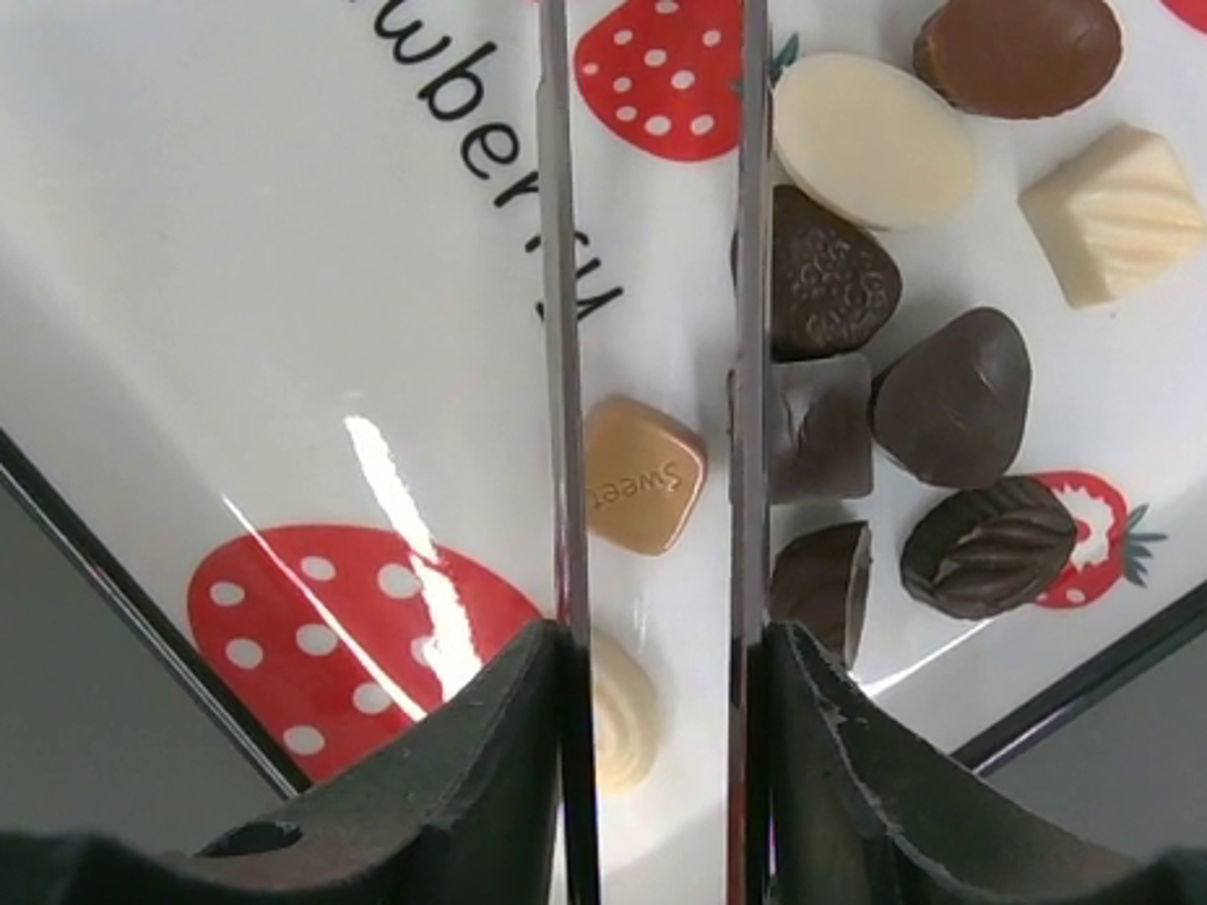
Question: Is the strip of image to the left of the white strawberry-print tray at (198, 128) narrower than the strip to its right?
(a) no (b) yes
Answer: (b) yes

Question: Suppose the photo fades out column by column, beginning on the right. Is the white strawberry-print tray at (198, 128) gone before the middle of the picture?
(a) yes (b) no
Answer: (b) no

